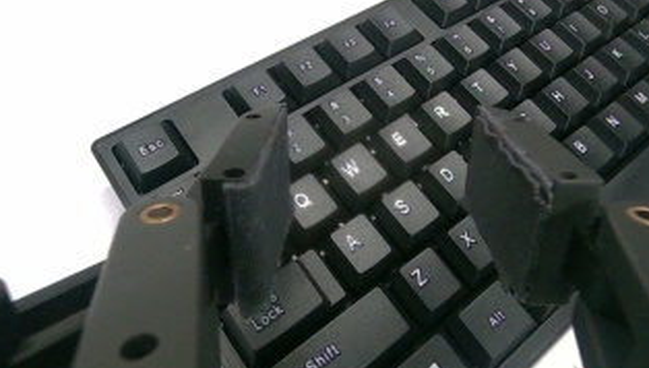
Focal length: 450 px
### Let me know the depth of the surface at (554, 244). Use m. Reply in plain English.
From where the picture was taken, the surface at (554, 244) is about 0.076 m away.

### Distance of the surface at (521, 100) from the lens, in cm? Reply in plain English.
In this image, the depth of the surface at (521, 100) is roughly 16.3 cm.

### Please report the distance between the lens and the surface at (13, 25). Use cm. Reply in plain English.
The surface at (13, 25) appears at a camera distance of 17.6 cm.

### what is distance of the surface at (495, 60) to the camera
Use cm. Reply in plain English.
The depth of the surface at (495, 60) is 17.1 cm.

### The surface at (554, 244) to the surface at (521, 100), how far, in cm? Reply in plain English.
The distance from the surface at (554, 244) to the surface at (521, 100) is 10.2 cm.

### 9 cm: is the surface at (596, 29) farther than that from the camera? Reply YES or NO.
YES

